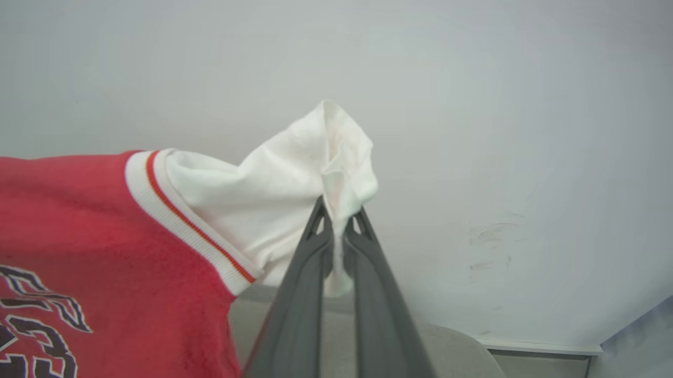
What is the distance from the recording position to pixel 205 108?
38.3 centimetres

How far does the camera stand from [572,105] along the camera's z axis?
0.374 metres

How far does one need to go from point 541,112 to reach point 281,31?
0.401 m

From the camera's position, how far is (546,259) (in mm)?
501

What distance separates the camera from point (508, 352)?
2.023ft

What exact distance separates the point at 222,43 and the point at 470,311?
79.2 cm

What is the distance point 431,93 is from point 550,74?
17.0cm

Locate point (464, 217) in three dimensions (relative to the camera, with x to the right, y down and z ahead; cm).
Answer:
(24.7, 6.1, 49.0)

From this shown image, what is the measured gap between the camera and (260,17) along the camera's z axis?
322 mm

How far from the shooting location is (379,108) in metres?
0.384

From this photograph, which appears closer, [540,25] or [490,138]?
[540,25]

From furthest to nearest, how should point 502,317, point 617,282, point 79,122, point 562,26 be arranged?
point 502,317 → point 617,282 → point 79,122 → point 562,26

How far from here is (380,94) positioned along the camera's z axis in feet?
1.224

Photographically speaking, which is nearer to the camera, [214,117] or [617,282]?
[214,117]

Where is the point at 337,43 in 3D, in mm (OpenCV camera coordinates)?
(3, -189, 339)

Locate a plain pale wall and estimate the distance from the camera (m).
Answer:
(499, 131), 0.401 m

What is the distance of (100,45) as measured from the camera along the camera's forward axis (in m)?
0.337

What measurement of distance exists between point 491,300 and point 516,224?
26.4cm
